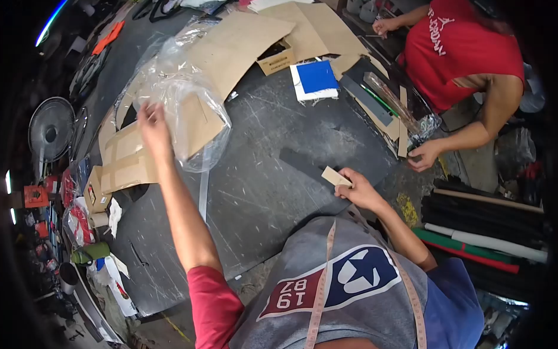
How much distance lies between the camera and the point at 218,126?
58.2 centimetres

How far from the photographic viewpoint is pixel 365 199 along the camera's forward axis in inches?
15.25

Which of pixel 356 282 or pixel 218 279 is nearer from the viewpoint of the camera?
pixel 356 282

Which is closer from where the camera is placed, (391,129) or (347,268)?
(347,268)

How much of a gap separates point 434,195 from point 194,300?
1910mm

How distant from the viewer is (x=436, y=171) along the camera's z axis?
1.243 metres

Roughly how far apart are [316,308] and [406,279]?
0.131 m

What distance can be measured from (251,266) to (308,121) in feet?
1.624

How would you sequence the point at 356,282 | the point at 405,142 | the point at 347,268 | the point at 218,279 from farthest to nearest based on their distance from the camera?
the point at 405,142, the point at 218,279, the point at 347,268, the point at 356,282

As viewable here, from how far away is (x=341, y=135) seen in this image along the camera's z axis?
52.2 centimetres

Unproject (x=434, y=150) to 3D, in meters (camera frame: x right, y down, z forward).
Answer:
(0.514, -0.088, 0.439)

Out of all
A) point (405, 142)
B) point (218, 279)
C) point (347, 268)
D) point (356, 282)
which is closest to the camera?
point (356, 282)

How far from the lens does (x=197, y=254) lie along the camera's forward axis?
1.018 feet

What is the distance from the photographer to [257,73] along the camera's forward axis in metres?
0.548

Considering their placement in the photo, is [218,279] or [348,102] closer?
[218,279]

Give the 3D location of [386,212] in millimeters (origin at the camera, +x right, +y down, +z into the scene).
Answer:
(249, 84, 361)

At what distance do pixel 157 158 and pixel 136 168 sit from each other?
35.5 centimetres

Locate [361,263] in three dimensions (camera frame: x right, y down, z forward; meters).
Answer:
(0.135, 0.143, 0.247)

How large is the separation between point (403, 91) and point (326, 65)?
0.969ft

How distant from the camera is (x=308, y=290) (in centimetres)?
25.6

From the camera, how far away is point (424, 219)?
1.268m

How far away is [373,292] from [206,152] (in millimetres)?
581

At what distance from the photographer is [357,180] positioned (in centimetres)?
41.0
